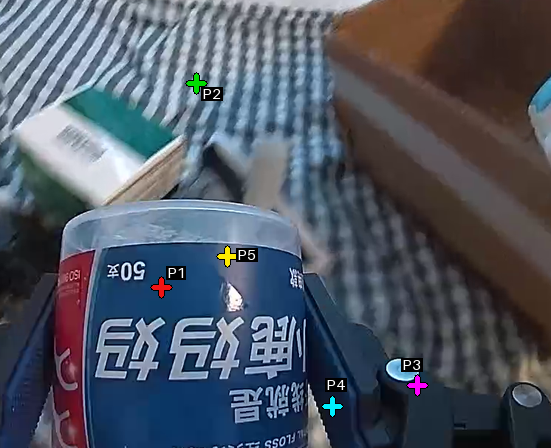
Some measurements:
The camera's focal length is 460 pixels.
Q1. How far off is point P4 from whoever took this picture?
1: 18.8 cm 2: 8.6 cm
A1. 2

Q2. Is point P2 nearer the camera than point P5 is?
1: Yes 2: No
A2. 2

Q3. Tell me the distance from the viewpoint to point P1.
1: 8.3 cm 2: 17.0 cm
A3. 1

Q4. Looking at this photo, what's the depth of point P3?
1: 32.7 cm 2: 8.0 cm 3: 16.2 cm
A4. 2

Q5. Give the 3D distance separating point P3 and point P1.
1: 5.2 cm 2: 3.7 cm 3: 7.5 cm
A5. 1

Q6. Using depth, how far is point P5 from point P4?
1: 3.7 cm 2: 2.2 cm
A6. 1

